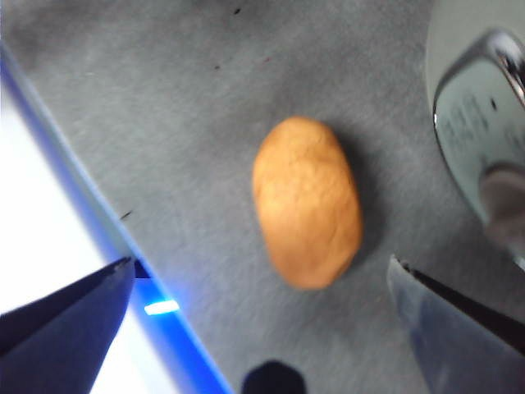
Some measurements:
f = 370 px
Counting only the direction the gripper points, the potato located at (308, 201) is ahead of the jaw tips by 56 millimeters.
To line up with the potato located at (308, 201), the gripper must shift right.
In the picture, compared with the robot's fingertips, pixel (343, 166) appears higher.
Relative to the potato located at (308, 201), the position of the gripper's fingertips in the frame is lower.
